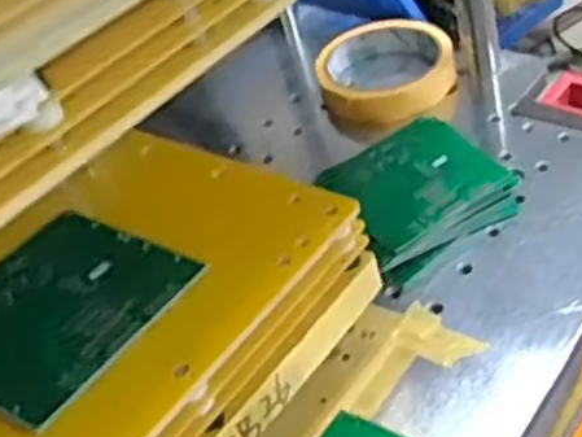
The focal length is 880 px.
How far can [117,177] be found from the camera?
437 millimetres

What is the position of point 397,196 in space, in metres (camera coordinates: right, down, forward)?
(0.059, -0.012, 0.486)

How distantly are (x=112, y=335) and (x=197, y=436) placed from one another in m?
0.049

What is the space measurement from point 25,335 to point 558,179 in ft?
0.913

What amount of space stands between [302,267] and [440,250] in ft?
0.394

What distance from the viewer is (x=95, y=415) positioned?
33.9cm

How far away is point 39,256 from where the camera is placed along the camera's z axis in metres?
0.404

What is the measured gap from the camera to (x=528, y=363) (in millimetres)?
404

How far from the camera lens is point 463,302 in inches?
17.42

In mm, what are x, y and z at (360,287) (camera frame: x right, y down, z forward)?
(33, 31, 406)

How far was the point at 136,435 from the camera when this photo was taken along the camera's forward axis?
1.104ft

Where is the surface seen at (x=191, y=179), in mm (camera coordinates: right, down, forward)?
(-41, -18, 421)

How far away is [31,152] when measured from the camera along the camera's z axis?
0.276 m

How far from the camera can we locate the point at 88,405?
34.2cm

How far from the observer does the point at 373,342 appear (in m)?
0.435

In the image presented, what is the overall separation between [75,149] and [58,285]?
0.118 m
